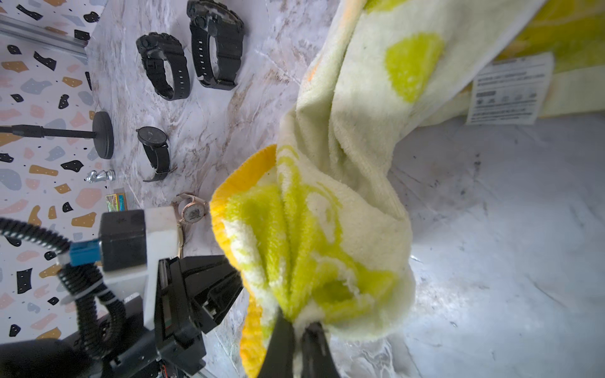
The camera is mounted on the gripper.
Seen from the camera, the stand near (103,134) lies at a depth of 53 centimeters.
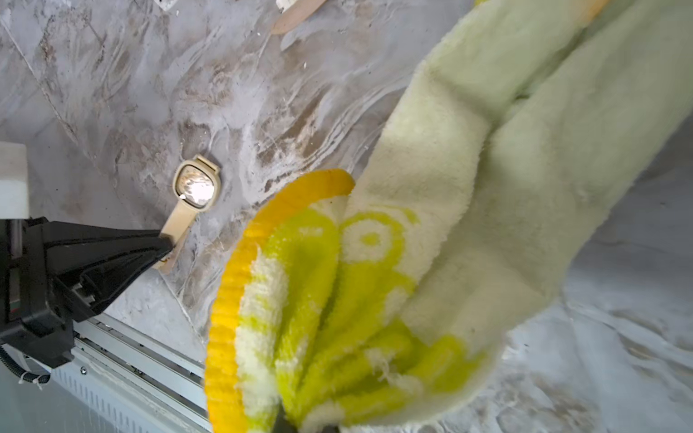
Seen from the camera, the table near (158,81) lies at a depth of 23 centimeters.
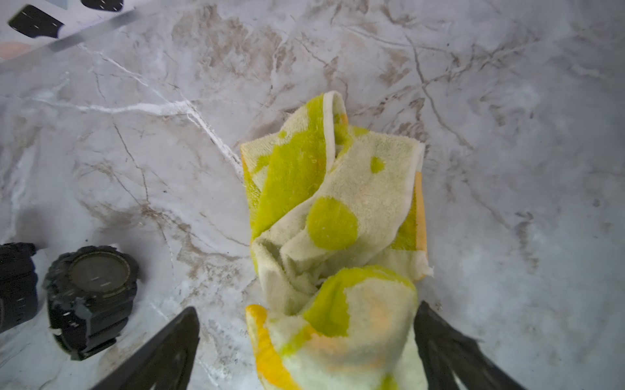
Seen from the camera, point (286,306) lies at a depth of 14 centimeters.
